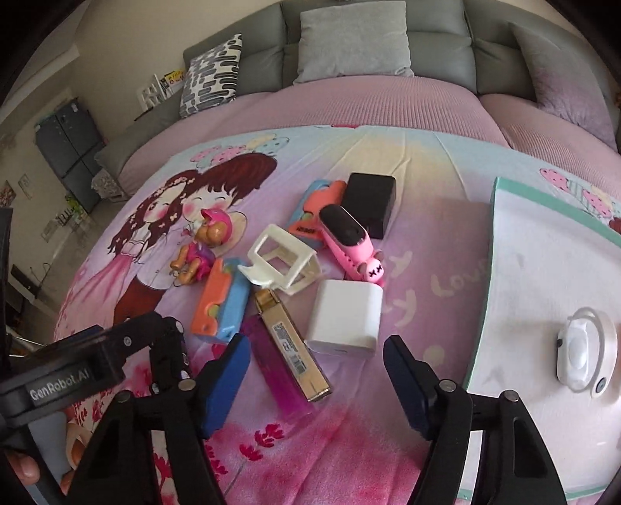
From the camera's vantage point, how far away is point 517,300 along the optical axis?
12.1cm

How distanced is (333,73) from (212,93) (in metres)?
0.558

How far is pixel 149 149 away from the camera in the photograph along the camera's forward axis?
2.463ft

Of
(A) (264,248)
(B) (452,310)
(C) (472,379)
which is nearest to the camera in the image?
(C) (472,379)

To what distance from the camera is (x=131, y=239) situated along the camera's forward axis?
292mm

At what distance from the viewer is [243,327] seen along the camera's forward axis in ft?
0.530

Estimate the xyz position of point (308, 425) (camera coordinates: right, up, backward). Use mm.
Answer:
(-4, -89, -121)

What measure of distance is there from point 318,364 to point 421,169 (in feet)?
0.707

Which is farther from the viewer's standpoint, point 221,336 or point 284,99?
point 284,99

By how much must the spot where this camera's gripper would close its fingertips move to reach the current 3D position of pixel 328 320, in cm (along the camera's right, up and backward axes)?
(0.7, 1.1, -0.5)

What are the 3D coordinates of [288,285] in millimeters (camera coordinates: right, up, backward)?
(-18, -7, -157)

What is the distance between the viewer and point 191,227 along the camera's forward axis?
0.262 m

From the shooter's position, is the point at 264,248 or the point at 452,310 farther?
the point at 264,248

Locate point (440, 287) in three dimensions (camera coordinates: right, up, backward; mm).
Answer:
(87, -9, -149)

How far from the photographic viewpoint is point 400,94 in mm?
390

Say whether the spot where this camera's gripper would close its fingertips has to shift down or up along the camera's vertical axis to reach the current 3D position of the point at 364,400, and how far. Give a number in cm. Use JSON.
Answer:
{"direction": "down", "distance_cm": 3.7}

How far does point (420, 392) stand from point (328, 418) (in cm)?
7.6

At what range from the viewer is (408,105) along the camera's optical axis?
1.158 feet

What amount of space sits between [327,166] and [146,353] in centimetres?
27.4

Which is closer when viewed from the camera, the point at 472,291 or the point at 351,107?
the point at 472,291

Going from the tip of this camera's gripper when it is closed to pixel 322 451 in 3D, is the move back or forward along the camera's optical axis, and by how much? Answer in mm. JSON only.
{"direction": "back", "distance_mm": 19}

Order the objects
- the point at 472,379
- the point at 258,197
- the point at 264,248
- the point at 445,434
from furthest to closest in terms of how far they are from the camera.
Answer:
1. the point at 258,197
2. the point at 264,248
3. the point at 472,379
4. the point at 445,434

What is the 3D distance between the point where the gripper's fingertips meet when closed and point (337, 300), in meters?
0.026

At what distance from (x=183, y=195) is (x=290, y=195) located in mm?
184

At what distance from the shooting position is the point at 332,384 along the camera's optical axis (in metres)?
0.133

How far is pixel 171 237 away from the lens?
0.855 feet

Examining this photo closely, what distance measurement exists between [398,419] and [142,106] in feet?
7.499
